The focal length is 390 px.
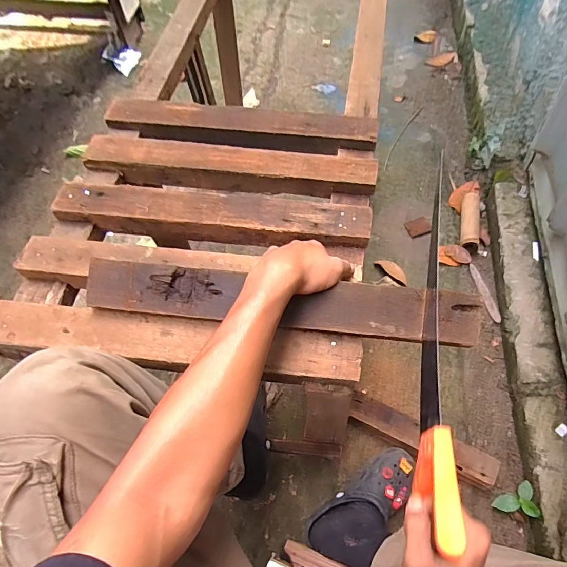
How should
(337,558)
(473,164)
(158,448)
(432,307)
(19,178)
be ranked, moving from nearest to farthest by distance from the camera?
(158,448), (432,307), (337,558), (473,164), (19,178)

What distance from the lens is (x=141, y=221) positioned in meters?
0.598

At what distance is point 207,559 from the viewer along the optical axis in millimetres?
365

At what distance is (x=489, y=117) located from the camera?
123.9 cm

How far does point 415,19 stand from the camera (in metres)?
1.798

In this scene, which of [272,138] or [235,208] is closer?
[235,208]

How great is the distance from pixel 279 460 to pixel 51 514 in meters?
0.545

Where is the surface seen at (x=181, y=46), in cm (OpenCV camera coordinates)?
(-19.5, -45.7, 90.2)

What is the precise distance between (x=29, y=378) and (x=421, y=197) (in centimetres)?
109.9

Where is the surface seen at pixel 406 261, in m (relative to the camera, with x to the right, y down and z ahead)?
(0.341, -0.047, 1.052)

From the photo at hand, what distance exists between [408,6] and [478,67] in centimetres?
63.9

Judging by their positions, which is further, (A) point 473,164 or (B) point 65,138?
(B) point 65,138

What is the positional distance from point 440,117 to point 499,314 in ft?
2.602

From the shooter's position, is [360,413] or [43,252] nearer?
[43,252]

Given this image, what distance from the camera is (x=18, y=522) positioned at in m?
0.288

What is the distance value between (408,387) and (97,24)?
6.432ft

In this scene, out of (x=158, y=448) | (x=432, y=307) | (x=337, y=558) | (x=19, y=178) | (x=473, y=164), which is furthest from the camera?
(x=19, y=178)

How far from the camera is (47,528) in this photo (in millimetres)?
288

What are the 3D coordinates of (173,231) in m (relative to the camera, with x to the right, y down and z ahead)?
(-0.157, -0.066, 0.613)

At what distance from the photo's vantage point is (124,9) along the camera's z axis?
1.647 metres

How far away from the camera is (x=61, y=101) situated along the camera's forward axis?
5.098 ft

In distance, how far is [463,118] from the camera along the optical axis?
138.4cm

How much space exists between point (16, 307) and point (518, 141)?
4.078 ft
